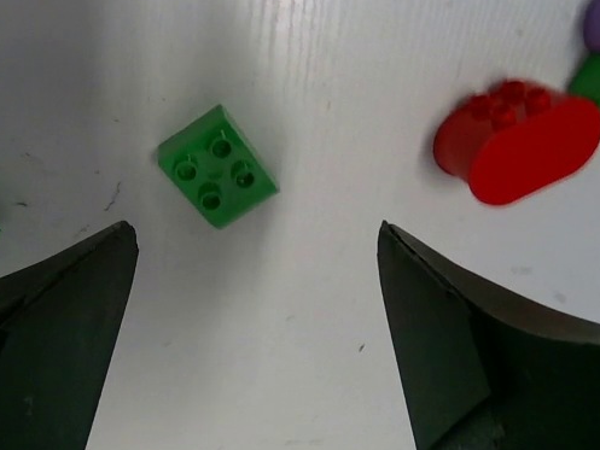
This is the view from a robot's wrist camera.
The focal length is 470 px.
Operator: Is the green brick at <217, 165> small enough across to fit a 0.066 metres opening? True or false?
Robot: True
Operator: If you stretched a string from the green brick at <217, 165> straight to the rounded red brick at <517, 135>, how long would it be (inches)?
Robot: That's roughly 4.8 inches.
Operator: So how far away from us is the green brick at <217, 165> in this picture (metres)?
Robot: About 0.187 metres from the camera.
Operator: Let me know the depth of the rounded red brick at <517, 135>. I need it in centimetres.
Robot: Close to 19.3 centimetres.
